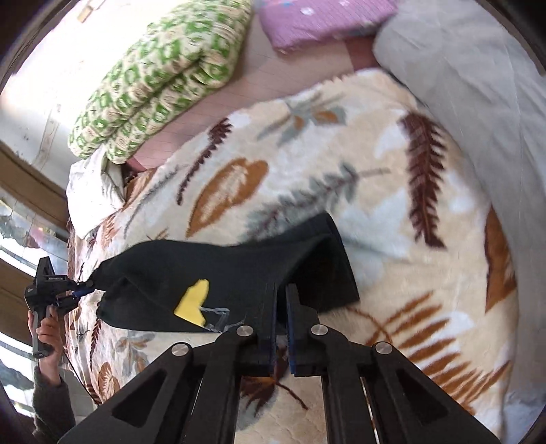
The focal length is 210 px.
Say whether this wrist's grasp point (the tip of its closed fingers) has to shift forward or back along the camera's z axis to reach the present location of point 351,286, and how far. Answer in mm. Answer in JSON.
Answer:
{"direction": "forward", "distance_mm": 52}

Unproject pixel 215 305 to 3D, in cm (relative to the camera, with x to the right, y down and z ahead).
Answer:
(-7.4, 8.3, 23.2)

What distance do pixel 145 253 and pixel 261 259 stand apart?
9.35 inches

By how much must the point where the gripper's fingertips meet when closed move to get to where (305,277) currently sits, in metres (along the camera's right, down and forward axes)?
(0.024, 0.004, 0.068)

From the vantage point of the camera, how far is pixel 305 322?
83 mm

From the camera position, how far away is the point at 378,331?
0.156m

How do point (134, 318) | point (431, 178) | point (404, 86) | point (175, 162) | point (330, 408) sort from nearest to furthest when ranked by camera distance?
1. point (330, 408)
2. point (431, 178)
3. point (404, 86)
4. point (134, 318)
5. point (175, 162)

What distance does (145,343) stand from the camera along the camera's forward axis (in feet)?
0.891

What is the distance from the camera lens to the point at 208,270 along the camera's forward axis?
0.845 feet

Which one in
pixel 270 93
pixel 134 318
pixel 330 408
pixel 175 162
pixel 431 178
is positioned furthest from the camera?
pixel 175 162

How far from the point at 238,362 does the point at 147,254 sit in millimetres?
334

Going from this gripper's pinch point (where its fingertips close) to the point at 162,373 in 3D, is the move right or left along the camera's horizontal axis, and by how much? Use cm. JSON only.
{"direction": "left", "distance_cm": 4.1}

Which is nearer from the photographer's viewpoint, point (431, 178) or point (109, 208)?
point (431, 178)

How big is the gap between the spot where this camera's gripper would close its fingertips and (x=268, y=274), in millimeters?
80

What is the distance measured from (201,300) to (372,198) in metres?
0.235

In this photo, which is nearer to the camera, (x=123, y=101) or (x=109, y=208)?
(x=123, y=101)

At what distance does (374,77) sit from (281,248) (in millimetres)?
364

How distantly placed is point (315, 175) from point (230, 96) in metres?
0.299

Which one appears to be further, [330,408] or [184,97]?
[184,97]

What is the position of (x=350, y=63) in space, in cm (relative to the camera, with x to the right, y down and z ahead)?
(14.8, -34.9, 30.3)

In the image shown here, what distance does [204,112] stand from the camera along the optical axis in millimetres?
407

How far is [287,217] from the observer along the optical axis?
0.248 metres

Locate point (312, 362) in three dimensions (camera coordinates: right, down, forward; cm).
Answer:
(1.2, 4.6, 6.5)

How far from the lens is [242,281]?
0.225 meters

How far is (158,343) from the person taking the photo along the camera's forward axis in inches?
10.24

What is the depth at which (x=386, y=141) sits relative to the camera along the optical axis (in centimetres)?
22.8

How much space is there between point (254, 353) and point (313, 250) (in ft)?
0.452
